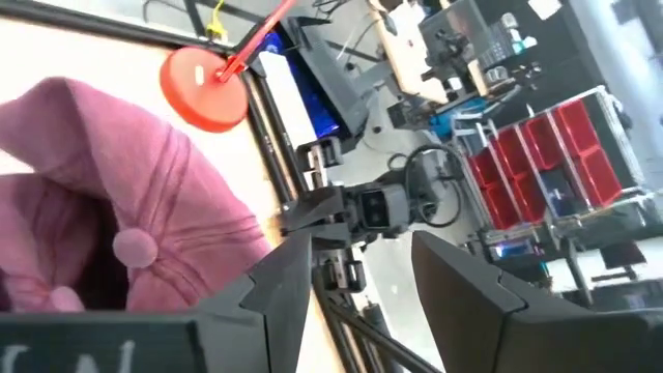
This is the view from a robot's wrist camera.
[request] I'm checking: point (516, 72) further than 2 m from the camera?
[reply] Yes
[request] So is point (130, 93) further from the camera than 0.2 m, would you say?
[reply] Yes
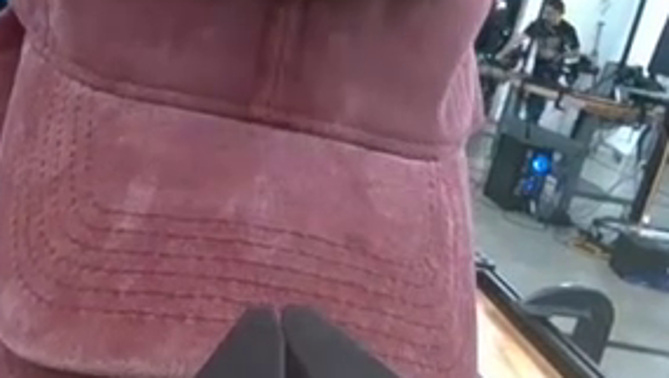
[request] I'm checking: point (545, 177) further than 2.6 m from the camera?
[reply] Yes
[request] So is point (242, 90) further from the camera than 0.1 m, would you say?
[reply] Yes
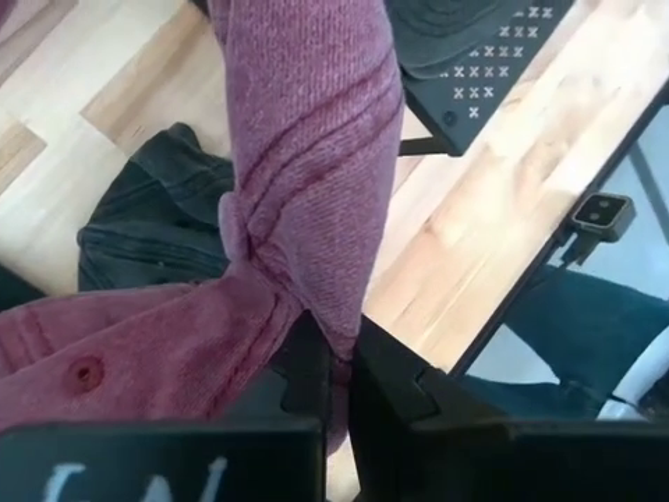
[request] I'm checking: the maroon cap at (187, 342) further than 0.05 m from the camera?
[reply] Yes
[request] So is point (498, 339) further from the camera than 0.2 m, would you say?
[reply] Yes
